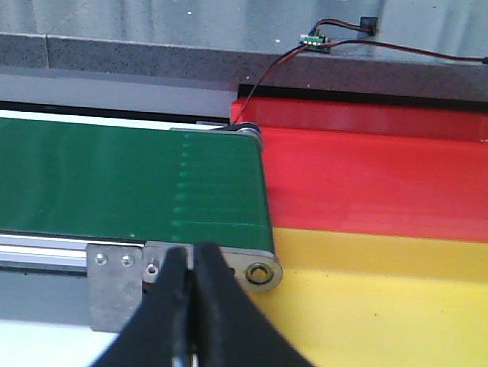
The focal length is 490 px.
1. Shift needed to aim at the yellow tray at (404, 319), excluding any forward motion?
14.1cm right / 15.3cm down
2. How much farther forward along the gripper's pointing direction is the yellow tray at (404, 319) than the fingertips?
17.7cm
